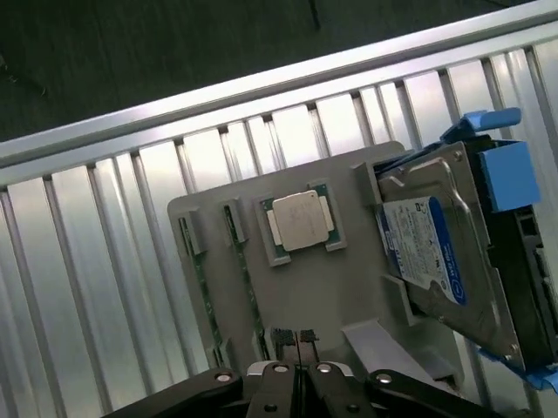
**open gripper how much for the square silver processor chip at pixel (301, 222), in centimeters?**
Roughly 4 cm.

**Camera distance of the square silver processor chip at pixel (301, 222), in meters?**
0.27 m, roughly.

